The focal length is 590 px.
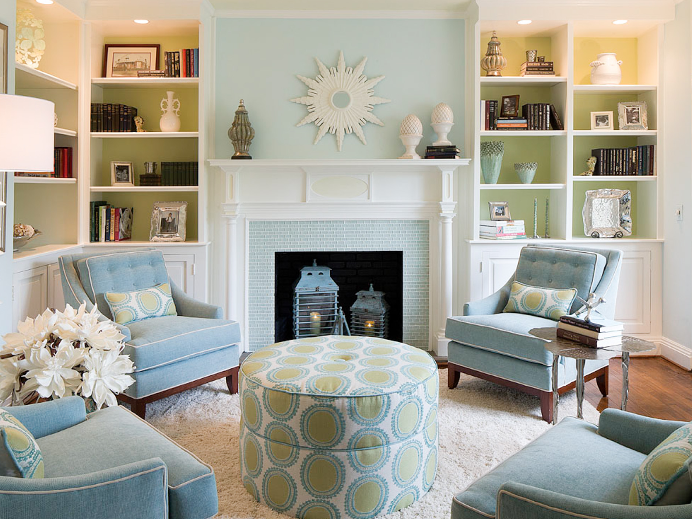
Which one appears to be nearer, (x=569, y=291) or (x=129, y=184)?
(x=569, y=291)

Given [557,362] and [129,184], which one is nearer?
[557,362]

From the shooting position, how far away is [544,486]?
5.19 feet

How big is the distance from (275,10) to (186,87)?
2.95ft

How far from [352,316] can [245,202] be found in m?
1.24

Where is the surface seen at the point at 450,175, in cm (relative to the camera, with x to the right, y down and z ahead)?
(77, -62, 439)

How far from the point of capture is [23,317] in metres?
3.51

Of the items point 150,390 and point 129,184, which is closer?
point 150,390

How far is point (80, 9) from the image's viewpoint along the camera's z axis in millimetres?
4116

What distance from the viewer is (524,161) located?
186 inches

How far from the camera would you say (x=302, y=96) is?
4.52 m

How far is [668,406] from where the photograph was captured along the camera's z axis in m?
3.36

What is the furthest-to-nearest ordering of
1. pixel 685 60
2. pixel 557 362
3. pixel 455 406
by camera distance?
1. pixel 685 60
2. pixel 455 406
3. pixel 557 362

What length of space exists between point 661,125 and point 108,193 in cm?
423

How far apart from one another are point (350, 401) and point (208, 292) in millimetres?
2631

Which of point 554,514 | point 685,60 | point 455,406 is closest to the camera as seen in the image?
point 554,514

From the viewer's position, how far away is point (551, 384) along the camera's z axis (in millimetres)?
3114

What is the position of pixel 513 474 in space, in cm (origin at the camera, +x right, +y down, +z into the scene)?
(47, 59, 164)

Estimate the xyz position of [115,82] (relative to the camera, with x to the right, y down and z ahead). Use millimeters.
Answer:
(-1691, -1298, 4332)

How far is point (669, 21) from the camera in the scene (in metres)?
4.26

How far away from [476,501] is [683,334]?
3.36m

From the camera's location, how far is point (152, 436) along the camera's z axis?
1.86m

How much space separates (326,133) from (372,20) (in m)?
0.92
